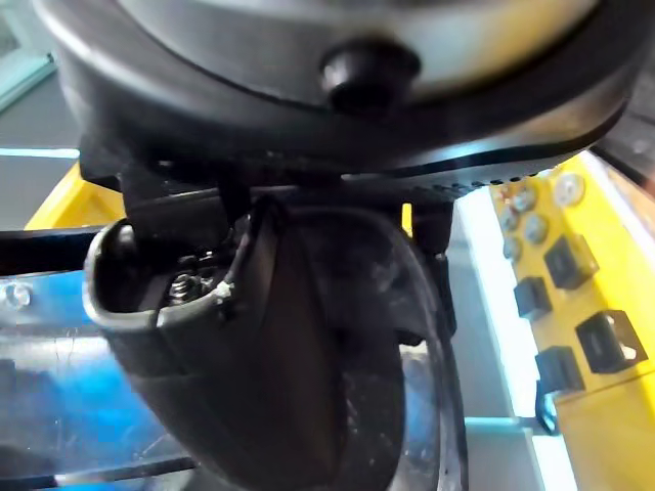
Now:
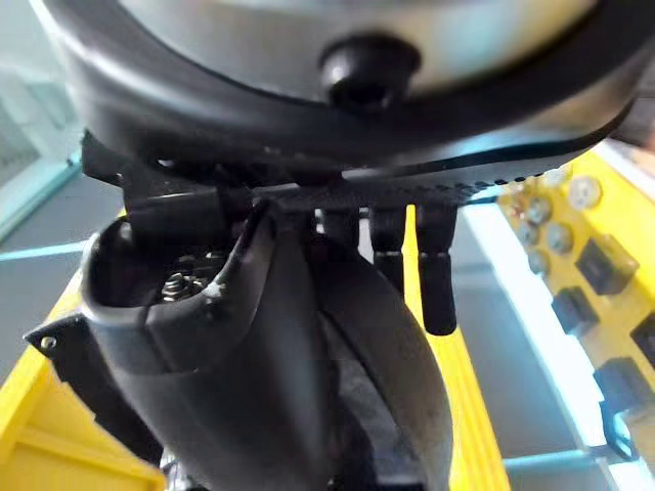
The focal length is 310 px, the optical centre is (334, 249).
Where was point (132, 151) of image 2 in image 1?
on the gripper
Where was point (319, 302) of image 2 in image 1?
on the gripper
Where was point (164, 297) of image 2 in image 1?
on the gripper
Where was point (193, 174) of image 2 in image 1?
on the gripper
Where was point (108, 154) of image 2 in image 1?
on the gripper
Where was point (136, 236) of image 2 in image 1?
on the gripper
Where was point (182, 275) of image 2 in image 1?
on the gripper
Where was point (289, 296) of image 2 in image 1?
on the gripper
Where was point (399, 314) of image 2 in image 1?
on the gripper
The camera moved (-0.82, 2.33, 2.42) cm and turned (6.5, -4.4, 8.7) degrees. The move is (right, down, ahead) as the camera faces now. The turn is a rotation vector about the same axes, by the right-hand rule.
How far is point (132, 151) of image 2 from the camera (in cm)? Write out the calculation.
Same point in image 1: it moves with the camera, so can't triangulate
Depth ≈ 6.5 cm
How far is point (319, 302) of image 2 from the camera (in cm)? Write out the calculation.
Same point in image 1: it moves with the camera, so can't triangulate
Depth ≈ 8.5 cm
